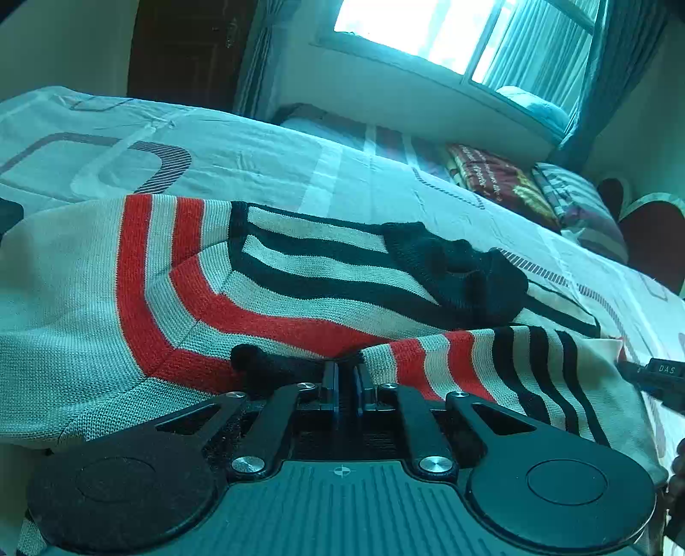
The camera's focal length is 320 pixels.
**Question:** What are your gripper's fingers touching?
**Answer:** A knitted sweater.

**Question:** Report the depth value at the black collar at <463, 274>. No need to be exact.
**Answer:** approximately 237 mm

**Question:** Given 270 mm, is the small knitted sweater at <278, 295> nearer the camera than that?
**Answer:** yes

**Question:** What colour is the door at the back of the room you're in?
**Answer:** Dark brown.

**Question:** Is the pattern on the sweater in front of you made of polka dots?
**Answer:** No, it has stripes.

